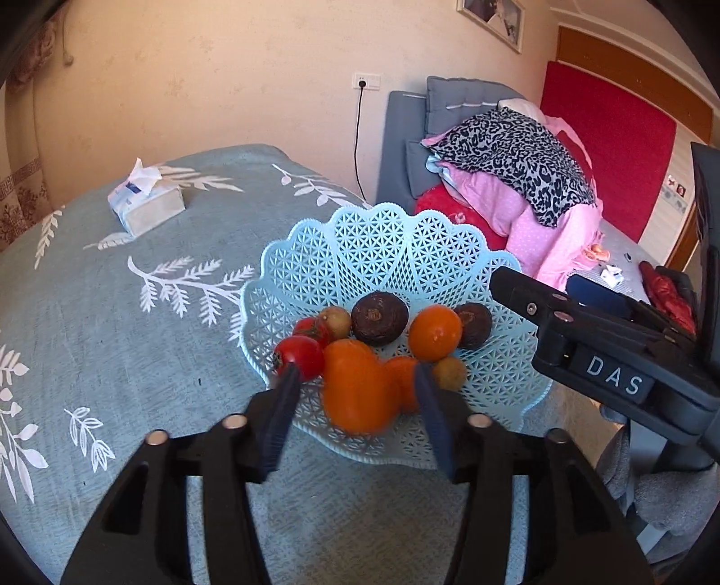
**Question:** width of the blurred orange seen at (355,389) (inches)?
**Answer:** 1.7 in

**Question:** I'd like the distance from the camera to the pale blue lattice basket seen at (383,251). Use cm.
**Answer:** 25.4 cm

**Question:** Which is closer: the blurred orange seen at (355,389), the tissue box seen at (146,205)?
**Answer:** The blurred orange

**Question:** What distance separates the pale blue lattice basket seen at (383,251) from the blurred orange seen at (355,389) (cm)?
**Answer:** 15.0 cm

